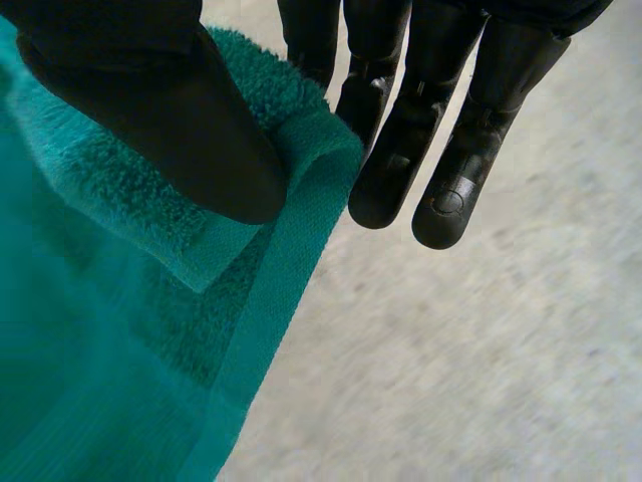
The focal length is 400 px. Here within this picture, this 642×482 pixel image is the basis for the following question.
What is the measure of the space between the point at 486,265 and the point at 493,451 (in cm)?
29.6

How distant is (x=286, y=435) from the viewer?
59.4cm

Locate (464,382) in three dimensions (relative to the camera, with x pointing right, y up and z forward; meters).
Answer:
(0.238, -0.233, 0.636)

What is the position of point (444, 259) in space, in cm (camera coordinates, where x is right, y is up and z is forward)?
(22.0, -3.8, 68.2)

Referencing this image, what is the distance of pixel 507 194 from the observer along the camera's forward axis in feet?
2.355

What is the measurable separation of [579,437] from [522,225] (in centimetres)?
35.4

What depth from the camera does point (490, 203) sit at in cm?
71.4

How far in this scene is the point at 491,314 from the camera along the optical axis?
2.178ft

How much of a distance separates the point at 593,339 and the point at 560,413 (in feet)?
0.447

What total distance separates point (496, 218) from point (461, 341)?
0.229 m

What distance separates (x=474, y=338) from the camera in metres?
0.653

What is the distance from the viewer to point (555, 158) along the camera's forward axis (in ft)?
2.418

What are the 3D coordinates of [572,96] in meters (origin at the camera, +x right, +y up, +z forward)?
(0.499, 0.275, 0.766)

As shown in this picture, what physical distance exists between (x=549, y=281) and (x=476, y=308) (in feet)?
0.466

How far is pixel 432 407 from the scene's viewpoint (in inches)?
24.54

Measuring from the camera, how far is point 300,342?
62.8cm

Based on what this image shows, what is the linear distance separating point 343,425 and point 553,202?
0.538 m

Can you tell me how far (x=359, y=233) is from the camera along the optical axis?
26.75 inches
